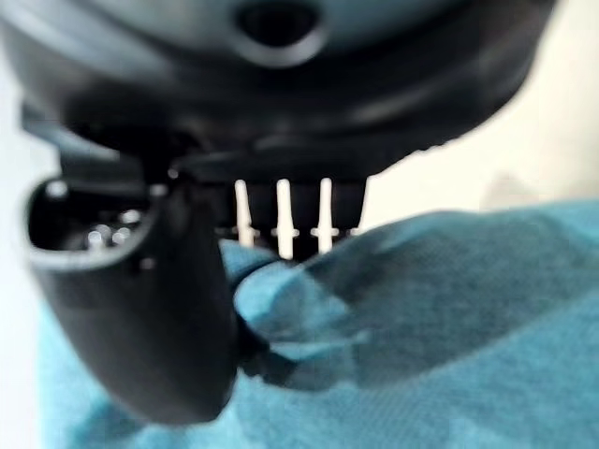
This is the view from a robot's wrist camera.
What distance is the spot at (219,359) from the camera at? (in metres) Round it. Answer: 0.09 m
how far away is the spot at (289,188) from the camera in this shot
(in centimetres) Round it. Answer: 11 cm
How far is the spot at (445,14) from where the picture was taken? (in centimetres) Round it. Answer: 4 cm
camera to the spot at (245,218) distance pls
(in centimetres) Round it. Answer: 13 cm
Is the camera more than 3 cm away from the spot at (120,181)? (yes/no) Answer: yes
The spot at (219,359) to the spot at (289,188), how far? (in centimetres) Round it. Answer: 7 cm
